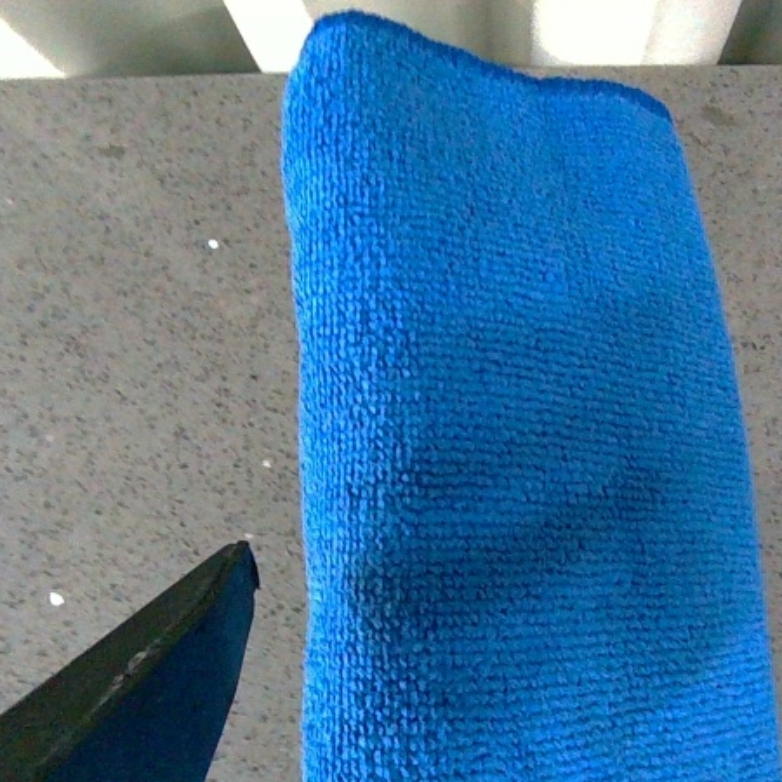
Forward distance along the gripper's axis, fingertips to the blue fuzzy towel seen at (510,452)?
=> About 0.034 meters, forward only.
